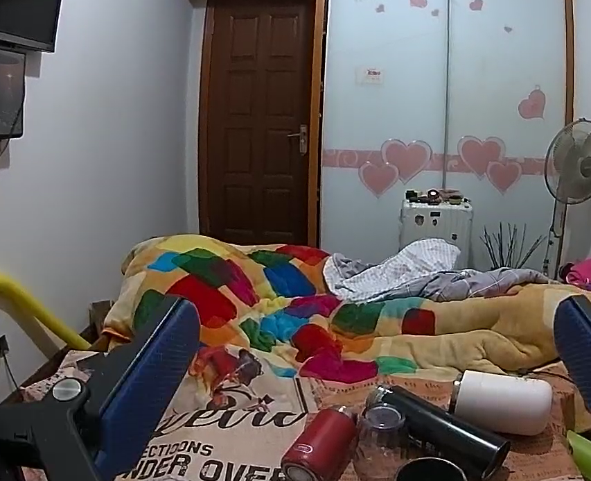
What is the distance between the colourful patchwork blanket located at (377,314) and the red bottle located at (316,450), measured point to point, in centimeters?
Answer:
around 63.7 cm
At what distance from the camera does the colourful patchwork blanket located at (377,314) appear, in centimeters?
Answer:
around 108.0 cm
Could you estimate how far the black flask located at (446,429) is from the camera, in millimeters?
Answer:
around 482 mm
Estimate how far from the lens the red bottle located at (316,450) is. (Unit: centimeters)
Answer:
around 47.5 cm
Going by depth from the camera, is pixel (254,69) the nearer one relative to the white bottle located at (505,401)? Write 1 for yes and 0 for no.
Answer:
0
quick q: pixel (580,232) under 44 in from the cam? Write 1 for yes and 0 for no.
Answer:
0
